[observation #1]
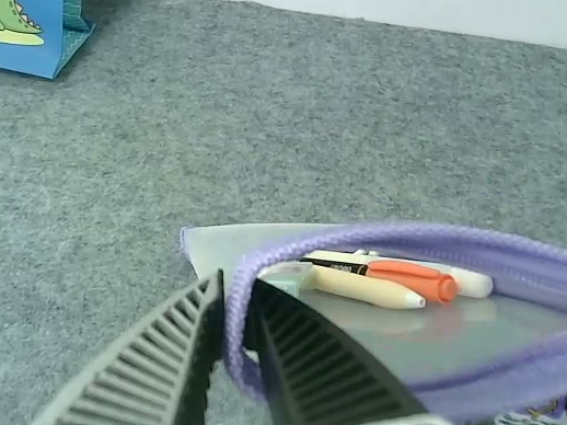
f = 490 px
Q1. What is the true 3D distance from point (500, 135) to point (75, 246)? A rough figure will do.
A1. 327 millimeters

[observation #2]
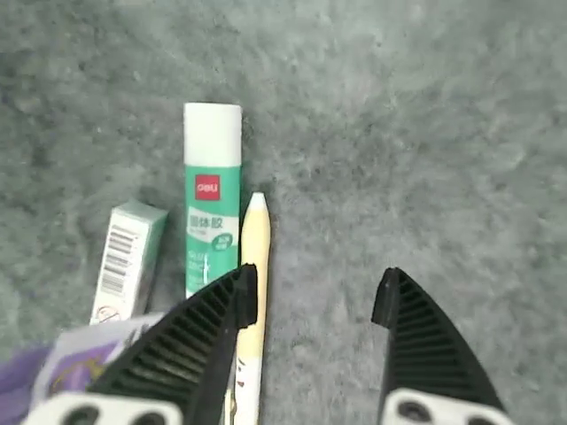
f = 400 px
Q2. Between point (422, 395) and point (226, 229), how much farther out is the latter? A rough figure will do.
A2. 70 millimeters

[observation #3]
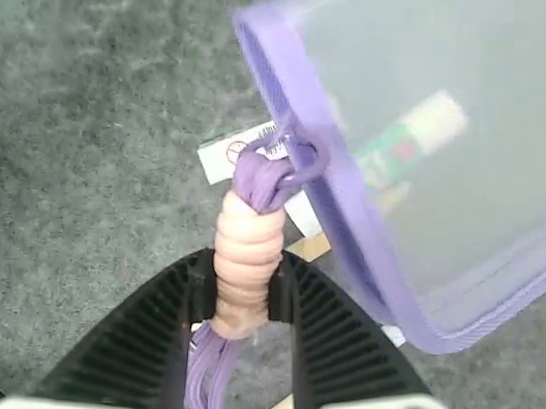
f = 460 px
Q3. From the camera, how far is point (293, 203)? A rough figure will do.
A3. 207 millimeters

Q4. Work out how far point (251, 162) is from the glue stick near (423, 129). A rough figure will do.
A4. 112 millimeters

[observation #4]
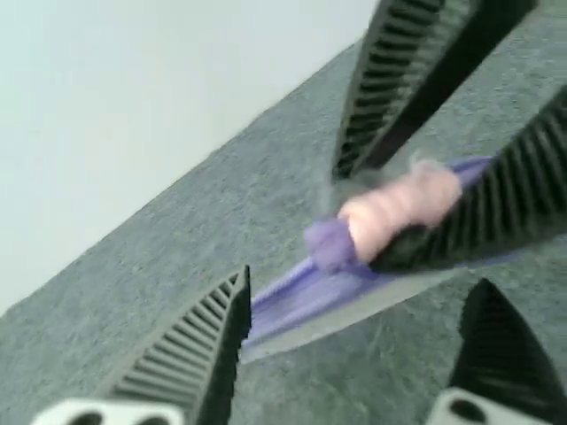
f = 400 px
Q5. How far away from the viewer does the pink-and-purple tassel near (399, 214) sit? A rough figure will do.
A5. 110 millimeters

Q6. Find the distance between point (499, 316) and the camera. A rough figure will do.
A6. 100 millimeters

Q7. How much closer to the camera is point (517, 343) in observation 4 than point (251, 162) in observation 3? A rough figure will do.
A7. 23 millimeters

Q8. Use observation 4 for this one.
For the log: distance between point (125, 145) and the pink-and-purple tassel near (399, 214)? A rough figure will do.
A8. 472 millimeters

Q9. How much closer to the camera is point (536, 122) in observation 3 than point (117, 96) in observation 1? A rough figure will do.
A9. 189 millimeters

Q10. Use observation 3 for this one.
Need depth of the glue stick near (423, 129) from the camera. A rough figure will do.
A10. 199 millimeters

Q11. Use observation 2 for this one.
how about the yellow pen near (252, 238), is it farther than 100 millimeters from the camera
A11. Yes

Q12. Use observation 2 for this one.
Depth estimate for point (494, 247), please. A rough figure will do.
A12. 156 millimeters

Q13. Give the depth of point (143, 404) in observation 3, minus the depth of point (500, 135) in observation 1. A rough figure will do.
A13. -317 millimeters

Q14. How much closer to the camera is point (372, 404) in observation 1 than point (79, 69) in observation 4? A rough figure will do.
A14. 366 millimeters

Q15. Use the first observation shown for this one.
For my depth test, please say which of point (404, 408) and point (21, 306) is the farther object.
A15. Point (21, 306)

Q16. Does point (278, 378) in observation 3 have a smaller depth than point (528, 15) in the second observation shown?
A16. No

